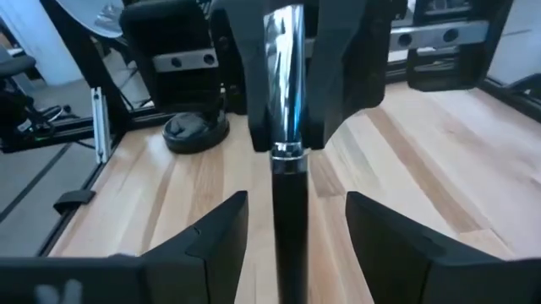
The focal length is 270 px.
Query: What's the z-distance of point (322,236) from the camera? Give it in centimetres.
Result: 31.8 cm
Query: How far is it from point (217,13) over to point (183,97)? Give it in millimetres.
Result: 65 mm
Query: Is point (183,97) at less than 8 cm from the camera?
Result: nope
